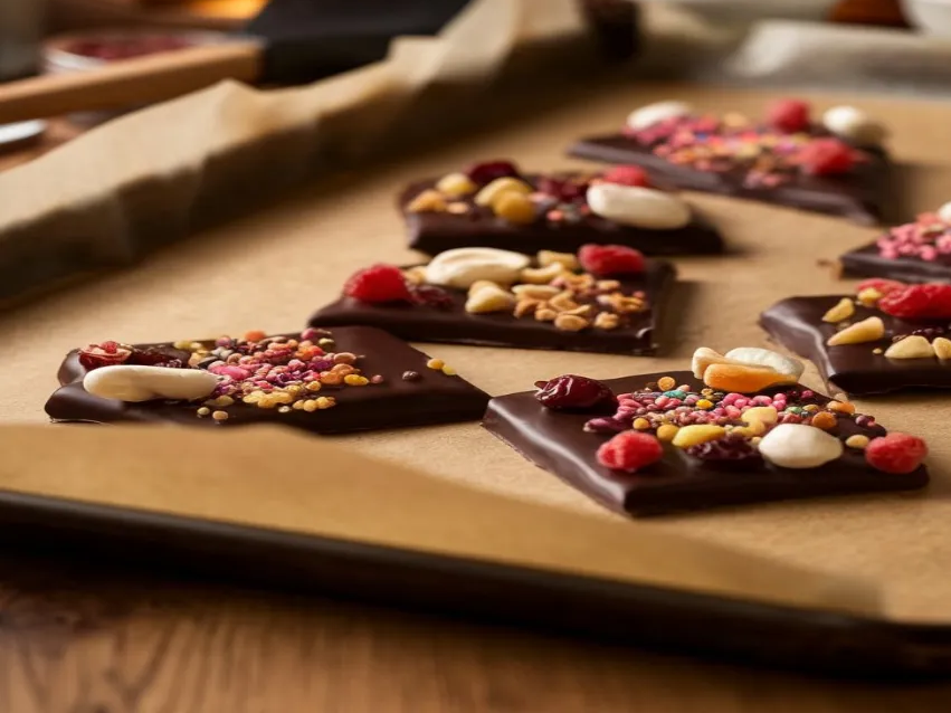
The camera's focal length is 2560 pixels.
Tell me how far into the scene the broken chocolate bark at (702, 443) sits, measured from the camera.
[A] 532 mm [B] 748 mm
A

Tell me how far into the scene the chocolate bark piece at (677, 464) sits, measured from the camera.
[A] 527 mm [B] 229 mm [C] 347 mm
A

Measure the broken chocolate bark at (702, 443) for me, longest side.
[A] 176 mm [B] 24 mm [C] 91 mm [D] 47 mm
C

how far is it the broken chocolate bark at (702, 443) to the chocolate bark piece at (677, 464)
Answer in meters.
0.008 m

